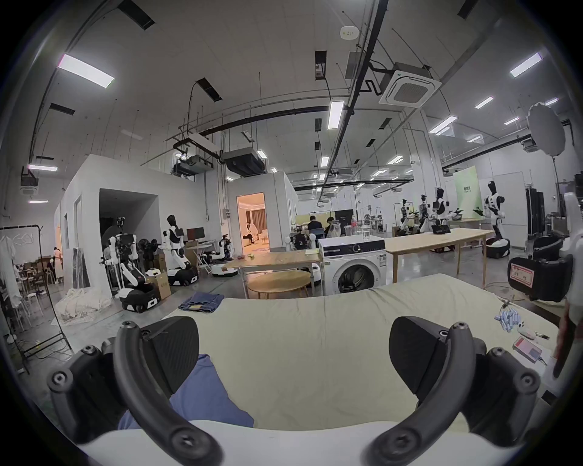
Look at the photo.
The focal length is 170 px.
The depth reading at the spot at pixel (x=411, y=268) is 2.84 meters.
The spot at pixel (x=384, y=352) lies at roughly 0.47 meters from the camera.
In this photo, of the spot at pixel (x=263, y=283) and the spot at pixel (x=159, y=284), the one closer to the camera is the spot at pixel (x=263, y=283).
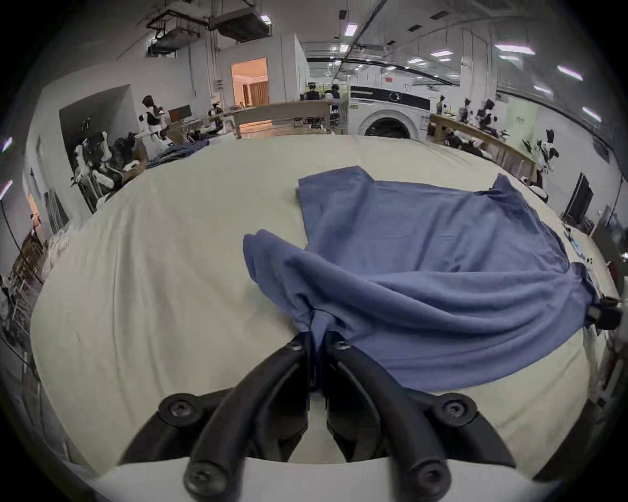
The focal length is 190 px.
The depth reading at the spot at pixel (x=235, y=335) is 0.13 meters.
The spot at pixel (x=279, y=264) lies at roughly 0.13 meters from the camera.
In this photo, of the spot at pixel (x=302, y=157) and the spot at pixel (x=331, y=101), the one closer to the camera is the spot at pixel (x=302, y=157).
